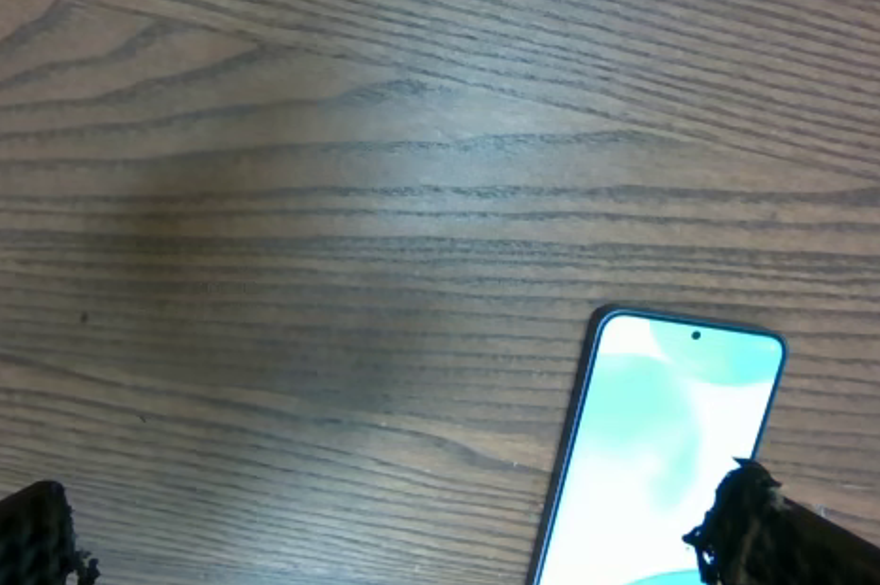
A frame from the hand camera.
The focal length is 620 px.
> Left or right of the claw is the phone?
Right
